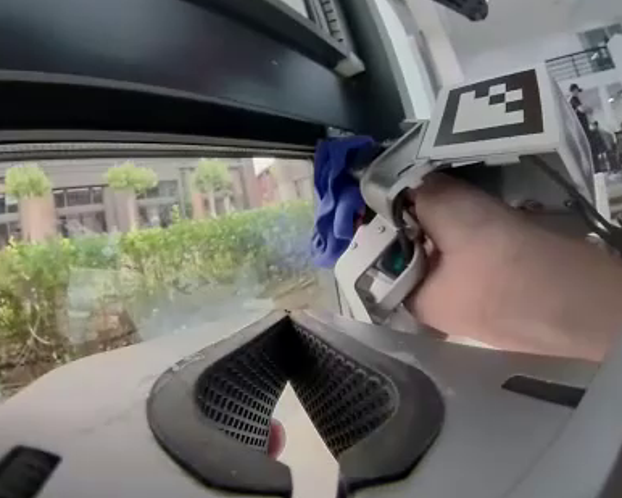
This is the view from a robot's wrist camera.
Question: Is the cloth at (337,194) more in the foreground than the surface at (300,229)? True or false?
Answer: true

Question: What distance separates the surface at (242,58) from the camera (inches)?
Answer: roughly 4.6 inches

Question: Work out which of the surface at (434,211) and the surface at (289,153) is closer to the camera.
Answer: the surface at (434,211)

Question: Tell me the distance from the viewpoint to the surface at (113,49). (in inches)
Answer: roughly 2.4 inches

